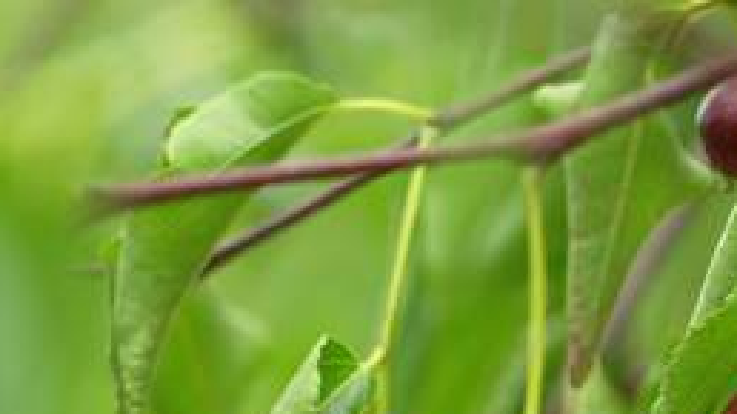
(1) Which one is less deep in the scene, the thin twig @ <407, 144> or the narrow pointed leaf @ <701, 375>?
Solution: The narrow pointed leaf
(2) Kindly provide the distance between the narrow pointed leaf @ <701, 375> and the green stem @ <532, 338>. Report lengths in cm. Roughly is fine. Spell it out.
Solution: Seven centimetres
